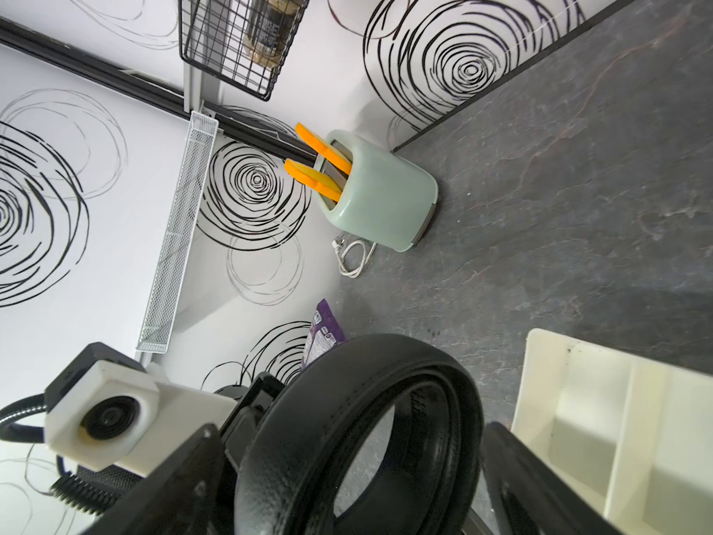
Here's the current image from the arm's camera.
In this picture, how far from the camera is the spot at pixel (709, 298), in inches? about 9 in
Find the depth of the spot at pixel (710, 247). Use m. about 0.24 m
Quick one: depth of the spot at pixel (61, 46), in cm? about 60 cm
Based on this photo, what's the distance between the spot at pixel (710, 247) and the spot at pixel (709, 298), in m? about 0.04 m
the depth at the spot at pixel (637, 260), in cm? about 29 cm
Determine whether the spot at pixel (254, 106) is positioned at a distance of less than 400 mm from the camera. no
